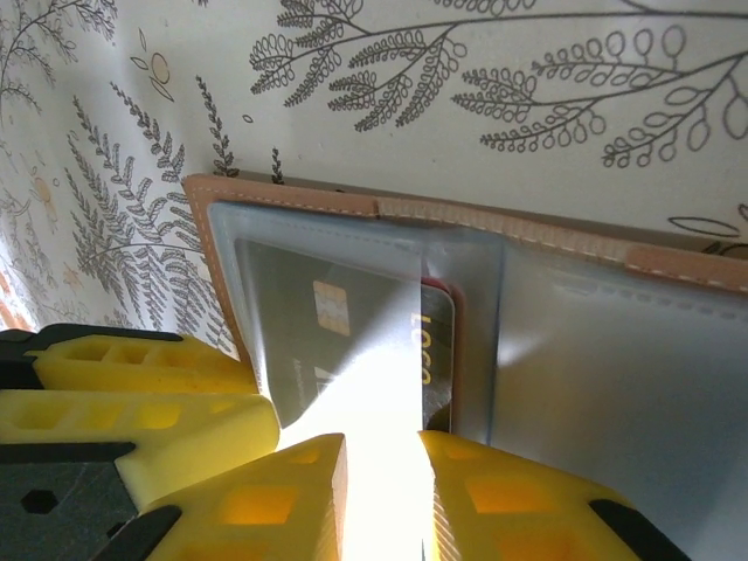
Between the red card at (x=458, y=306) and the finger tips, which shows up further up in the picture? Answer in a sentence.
The red card at (x=458, y=306) is further up in the picture.

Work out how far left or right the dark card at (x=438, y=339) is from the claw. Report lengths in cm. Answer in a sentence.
With respect to the gripper tips, the lateral displacement of the dark card at (x=438, y=339) is 1.1 cm right.

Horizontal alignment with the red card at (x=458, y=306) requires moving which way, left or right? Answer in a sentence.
Aligning the TCP with the red card at (x=458, y=306) requires a shift to the right.

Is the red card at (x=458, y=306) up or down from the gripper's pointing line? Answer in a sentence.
In the tool frame, the vertical direction toward the red card at (x=458, y=306) is up.

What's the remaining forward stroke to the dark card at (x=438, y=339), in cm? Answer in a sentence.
The remaining forward travel before the fingers are even with the dark card at (x=438, y=339) is 0.7 cm.

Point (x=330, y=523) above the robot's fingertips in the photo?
No.

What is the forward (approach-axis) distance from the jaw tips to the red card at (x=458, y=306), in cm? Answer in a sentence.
Along the gripper's pointing direction, the red card at (x=458, y=306) lies ahead of the fingertips by 0.6 cm.

